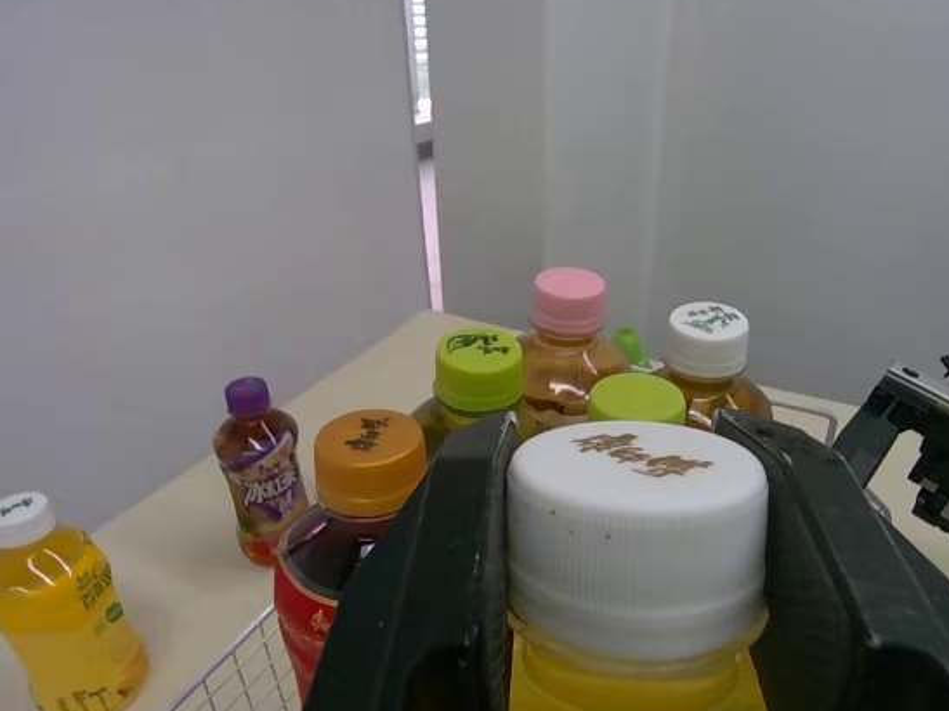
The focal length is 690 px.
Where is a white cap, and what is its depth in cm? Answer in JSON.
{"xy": [637, 519], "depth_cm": 6.9}
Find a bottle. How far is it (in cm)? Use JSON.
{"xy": [66, 628], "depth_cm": 37.0}
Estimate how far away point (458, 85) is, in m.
0.925
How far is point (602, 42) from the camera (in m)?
0.904
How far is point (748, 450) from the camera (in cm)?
8.6
